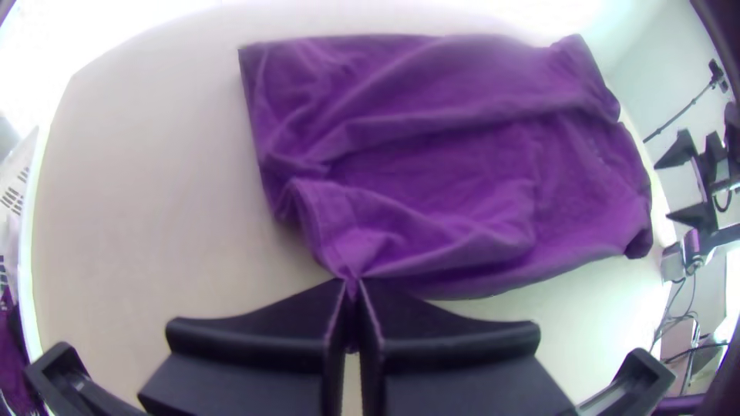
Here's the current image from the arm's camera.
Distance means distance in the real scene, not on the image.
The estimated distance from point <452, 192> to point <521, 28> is 493 mm.
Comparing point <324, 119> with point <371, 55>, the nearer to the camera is point <324, 119>.
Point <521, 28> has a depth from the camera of 362 mm.
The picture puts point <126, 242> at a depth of 143 mm.
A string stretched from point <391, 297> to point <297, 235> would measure 102 mm.
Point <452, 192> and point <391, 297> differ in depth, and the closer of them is point <391, 297>.
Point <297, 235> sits 166 mm from the camera.
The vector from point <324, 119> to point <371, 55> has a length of 92 mm.
